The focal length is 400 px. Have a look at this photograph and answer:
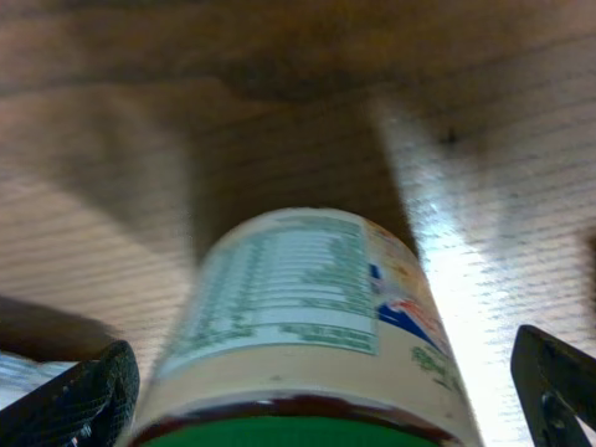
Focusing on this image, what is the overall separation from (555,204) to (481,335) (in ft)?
0.15

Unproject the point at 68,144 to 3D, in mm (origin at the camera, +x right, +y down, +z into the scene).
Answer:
(-56, -19, 101)

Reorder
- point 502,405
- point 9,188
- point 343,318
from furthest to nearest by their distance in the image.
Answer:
point 502,405 > point 9,188 > point 343,318

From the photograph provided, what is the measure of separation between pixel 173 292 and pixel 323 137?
0.07m

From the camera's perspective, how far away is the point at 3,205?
0.11 meters

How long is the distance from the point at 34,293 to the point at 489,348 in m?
0.14

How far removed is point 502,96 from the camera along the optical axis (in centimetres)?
8.8

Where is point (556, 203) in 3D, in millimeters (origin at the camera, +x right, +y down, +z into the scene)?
(66, -5, 99)

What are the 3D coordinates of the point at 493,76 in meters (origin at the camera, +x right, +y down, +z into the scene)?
(0.043, -0.032, 0.086)

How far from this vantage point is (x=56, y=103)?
0.316ft

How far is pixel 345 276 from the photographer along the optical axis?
77 millimetres

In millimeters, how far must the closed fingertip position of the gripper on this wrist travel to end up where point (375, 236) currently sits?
35

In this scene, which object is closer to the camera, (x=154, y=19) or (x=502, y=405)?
(x=154, y=19)

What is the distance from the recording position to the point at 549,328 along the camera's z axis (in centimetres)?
11.9

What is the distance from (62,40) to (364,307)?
8.6 centimetres

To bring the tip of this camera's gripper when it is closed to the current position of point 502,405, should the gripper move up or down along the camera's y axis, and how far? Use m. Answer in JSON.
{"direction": "down", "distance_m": 0.029}

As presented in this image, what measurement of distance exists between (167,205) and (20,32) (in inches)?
1.90

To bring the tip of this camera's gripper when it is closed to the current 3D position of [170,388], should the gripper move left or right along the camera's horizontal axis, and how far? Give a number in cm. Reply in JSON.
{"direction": "left", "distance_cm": 2.3}

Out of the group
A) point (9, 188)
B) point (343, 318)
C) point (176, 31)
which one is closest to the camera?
point (343, 318)

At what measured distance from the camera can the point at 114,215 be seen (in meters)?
0.11

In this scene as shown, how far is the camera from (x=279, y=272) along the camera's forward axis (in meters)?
0.08

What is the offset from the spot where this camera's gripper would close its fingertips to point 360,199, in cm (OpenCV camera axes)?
(1.2, -4.1, 0.8)

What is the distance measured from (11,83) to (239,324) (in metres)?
0.08

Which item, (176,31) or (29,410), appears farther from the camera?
(176,31)

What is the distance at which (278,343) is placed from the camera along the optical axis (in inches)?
2.38

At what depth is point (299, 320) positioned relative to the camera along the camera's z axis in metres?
0.07

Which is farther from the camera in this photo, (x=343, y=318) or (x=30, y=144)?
(x=30, y=144)
